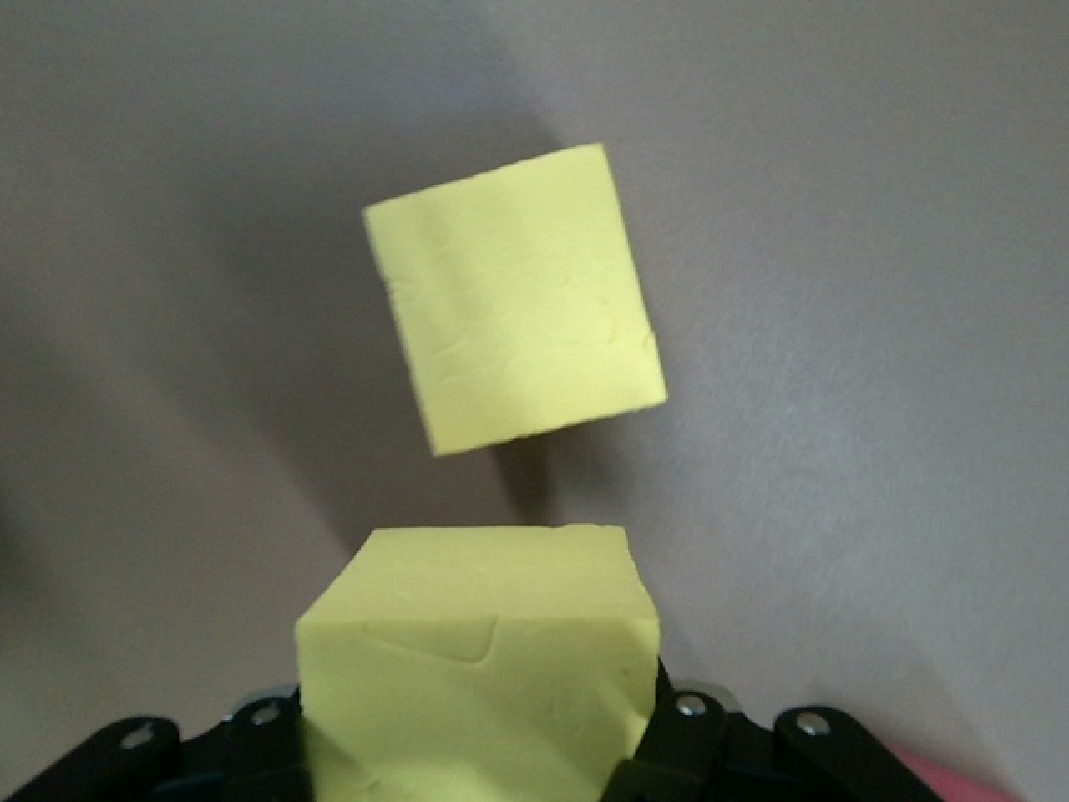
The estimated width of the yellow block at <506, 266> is 2.2 inches.
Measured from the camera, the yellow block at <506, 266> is 5.9 inches away.
